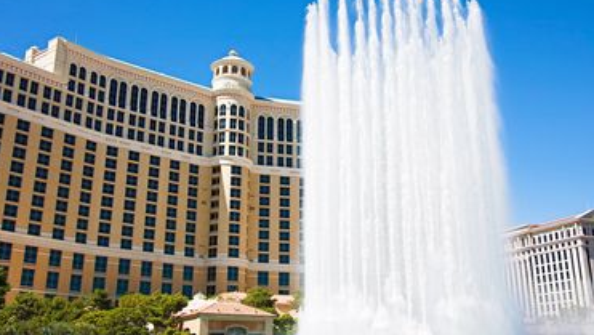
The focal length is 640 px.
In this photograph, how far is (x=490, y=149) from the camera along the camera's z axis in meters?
30.6

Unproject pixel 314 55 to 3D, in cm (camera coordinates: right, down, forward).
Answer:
(97, -605, 3444)

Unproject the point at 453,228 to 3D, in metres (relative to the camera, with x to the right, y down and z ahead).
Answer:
(6.95, 2.68, 28.24)

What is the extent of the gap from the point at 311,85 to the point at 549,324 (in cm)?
2397

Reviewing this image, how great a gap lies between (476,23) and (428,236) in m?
11.7

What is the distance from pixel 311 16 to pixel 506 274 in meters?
16.9

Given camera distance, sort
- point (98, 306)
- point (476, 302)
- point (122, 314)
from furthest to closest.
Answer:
1. point (98, 306)
2. point (122, 314)
3. point (476, 302)

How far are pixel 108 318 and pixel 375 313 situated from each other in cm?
4109

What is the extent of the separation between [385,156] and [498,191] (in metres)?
5.62

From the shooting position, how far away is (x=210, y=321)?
212ft

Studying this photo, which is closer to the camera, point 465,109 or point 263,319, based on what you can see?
point 465,109

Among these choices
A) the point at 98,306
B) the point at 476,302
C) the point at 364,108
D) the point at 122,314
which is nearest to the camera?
the point at 476,302

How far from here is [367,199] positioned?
30.4m

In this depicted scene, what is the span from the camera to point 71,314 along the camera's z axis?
6707 centimetres

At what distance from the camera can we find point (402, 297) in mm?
27925

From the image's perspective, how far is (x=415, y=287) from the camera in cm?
2789

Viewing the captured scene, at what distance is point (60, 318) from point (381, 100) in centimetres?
4856

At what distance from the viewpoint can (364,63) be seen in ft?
109

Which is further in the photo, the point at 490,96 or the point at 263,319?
the point at 263,319

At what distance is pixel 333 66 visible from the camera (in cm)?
3396

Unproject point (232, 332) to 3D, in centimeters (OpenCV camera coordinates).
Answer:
(-642, 1660, 6511)

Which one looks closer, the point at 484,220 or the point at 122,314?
the point at 484,220

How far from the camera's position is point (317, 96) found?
34168 millimetres
